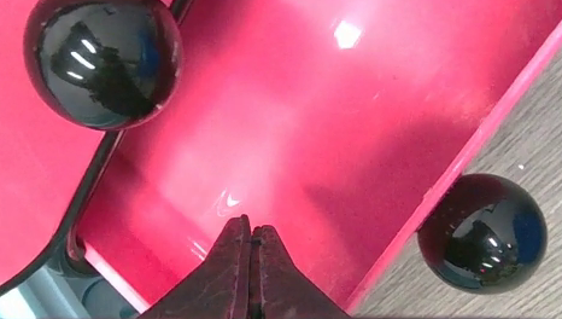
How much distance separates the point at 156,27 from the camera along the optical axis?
10.0 cm

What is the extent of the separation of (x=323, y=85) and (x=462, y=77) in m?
0.042

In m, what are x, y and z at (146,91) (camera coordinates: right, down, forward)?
(-0.026, -0.013, 0.101)

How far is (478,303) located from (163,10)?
0.178m

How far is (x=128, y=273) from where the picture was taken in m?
0.175

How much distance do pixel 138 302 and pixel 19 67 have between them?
94 mm

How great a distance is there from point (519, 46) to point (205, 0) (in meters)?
0.099

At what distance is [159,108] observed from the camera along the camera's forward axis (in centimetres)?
10.6

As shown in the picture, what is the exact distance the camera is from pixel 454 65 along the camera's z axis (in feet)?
0.504

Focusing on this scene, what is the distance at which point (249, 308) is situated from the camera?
3.42 inches

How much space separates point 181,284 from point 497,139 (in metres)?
0.158

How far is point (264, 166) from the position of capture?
18.0 cm

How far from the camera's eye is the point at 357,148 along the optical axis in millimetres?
167

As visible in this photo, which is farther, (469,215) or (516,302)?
(516,302)

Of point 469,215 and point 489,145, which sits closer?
point 469,215

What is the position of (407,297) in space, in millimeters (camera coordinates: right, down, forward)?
(55, 61, 230)

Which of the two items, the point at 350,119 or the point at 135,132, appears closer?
the point at 350,119

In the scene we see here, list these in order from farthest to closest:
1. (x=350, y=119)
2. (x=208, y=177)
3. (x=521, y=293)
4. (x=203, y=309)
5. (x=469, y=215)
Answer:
(x=521, y=293) > (x=208, y=177) > (x=350, y=119) > (x=469, y=215) > (x=203, y=309)

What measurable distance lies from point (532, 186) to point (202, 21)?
14.0 centimetres

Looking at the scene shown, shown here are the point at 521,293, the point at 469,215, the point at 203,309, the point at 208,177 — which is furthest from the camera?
the point at 521,293

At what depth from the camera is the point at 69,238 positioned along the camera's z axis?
16.3 centimetres

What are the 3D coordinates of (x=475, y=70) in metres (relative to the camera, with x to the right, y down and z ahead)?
(0.055, -0.025, 0.151)

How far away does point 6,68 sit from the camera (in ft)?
0.338
